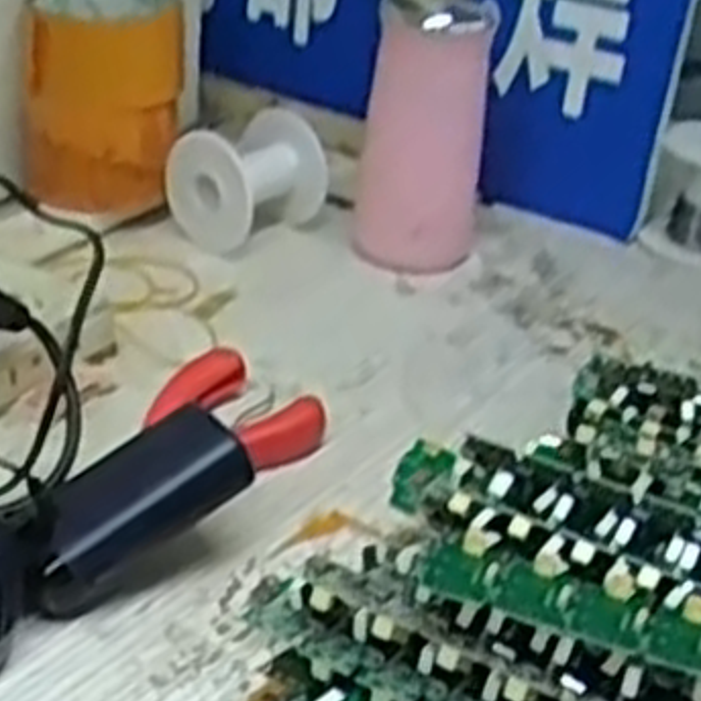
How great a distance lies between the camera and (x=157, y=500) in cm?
51.2

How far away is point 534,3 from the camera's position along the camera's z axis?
2.608 ft

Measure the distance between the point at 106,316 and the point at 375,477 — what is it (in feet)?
0.533

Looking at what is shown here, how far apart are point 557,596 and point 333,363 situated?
27.1 cm

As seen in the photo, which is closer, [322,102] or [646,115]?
[646,115]

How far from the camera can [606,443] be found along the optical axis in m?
0.529

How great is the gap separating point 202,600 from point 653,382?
0.194 metres

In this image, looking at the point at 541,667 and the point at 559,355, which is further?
the point at 559,355

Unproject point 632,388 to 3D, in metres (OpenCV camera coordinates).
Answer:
(0.109, 0.015, 0.575)

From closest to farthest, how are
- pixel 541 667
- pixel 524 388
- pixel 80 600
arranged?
pixel 541 667
pixel 80 600
pixel 524 388

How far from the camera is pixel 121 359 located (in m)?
0.664

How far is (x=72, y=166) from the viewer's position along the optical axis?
76.3 cm

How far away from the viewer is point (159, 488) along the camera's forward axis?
520 millimetres

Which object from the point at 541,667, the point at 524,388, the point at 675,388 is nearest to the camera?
the point at 541,667

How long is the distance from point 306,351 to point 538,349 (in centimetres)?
11.4

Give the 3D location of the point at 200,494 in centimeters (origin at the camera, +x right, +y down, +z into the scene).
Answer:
(-5.4, 5.2, 52.2)

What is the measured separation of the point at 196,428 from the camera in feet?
1.789

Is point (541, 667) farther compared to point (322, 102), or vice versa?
point (322, 102)

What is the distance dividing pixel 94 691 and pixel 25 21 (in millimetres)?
397

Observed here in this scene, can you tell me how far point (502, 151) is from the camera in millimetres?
842

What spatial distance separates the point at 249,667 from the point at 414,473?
11.5cm

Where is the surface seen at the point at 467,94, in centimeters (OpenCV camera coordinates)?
(5.7, -12.6, 73.3)

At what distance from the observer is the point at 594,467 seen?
518mm
